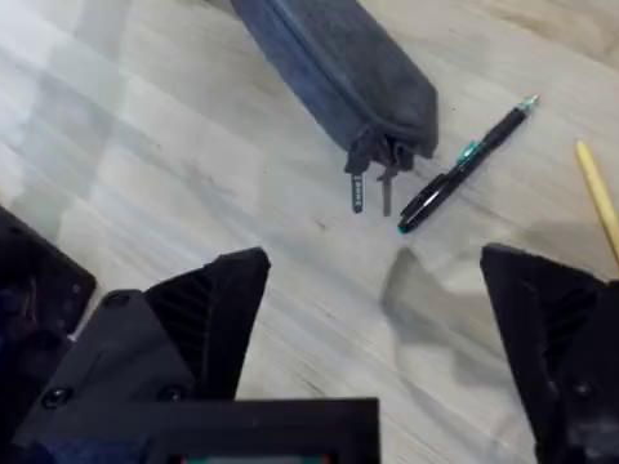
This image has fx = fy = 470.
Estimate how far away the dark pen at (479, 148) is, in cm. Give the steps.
Physical size ~ 14.0 cm
Endpoints: (399, 229), (531, 97)
Size in pixels = sqrt((531 - 399)**2 + (229 - 97)**2) = 187 px
Depth = focal length * physical size / size in pixels = 470 * 14.0 / 187 = 35.2 cm
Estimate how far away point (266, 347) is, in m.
0.42
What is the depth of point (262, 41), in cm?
34.1
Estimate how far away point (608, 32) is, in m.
0.34
